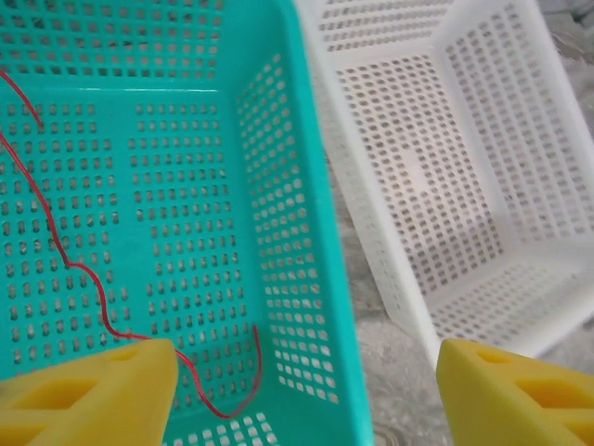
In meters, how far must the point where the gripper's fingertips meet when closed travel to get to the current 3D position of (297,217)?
0.170

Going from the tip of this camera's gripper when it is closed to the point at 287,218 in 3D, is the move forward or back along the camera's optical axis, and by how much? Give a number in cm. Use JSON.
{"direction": "forward", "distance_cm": 17.8}

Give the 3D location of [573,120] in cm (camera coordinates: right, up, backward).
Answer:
(26.6, 10.1, -35.3)

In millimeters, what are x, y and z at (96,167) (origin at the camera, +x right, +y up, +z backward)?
(-166, 45, -292)

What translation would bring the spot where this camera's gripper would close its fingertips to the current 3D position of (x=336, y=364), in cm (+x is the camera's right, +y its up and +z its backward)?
(2.1, -5.6, -14.2)

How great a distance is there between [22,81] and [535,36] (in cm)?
45.6

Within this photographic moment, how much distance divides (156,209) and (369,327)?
225 millimetres

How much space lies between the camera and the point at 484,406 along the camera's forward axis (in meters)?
0.071

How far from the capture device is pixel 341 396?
234 mm

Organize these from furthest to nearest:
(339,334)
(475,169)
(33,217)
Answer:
(475,169)
(33,217)
(339,334)

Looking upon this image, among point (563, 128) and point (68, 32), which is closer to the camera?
point (68, 32)

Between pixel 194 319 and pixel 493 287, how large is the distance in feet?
0.984

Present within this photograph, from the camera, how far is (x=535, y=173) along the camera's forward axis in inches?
15.40

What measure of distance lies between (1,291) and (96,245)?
0.066 metres

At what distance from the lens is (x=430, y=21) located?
397 millimetres

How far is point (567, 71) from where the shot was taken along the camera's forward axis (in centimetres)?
53.6

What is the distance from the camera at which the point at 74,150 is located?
0.284 meters

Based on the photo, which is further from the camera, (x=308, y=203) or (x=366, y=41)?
(x=366, y=41)

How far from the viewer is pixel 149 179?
0.302m

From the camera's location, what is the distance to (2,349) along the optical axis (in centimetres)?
24.8

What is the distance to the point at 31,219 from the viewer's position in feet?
0.875

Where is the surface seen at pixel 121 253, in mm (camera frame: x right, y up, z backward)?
(-142, -23, -285)

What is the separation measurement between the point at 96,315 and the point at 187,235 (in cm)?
8.9

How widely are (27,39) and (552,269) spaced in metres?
0.502

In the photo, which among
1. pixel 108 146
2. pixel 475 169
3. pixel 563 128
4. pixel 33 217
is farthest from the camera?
pixel 475 169

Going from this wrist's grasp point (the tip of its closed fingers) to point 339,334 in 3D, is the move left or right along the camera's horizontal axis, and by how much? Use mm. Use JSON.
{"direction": "right", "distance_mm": 23}
